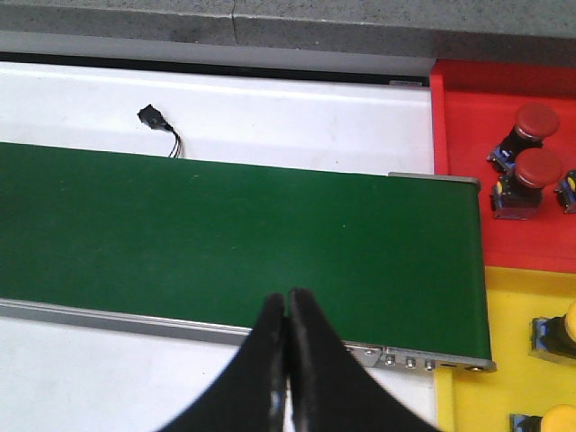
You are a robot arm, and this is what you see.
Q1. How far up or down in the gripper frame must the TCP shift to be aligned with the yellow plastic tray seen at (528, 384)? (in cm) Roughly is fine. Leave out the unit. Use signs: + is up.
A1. -19

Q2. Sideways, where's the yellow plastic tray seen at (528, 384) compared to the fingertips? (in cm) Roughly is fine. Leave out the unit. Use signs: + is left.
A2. -19

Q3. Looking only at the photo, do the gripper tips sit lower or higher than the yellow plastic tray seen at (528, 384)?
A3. higher

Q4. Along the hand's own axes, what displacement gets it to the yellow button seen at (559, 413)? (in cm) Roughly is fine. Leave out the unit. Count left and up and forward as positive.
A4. [-18, -16, 12]

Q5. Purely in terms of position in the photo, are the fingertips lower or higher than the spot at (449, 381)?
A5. higher

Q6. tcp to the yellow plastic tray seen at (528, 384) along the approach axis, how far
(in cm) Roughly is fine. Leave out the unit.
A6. 18

